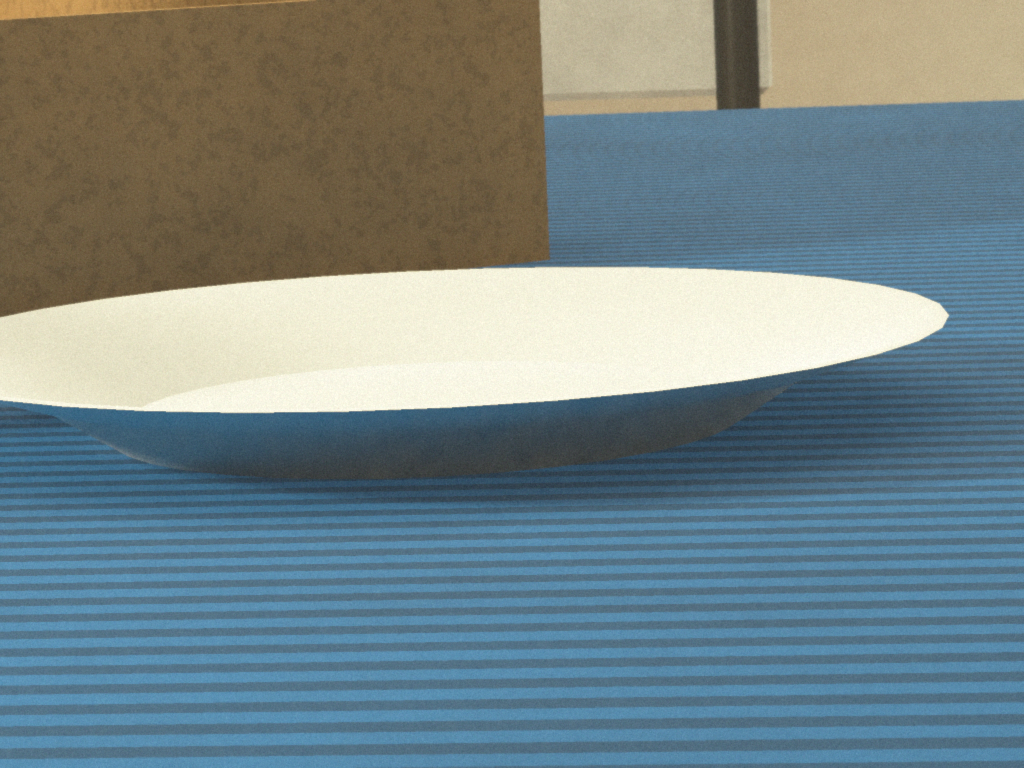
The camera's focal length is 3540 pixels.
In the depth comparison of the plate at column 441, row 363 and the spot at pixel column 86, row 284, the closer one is the plate at column 441, row 363.
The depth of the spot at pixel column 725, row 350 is 725 millimetres.
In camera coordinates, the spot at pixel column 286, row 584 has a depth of 545 millimetres.
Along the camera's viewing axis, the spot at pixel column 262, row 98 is 925 millimetres out.
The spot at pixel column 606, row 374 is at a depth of 725 millimetres.
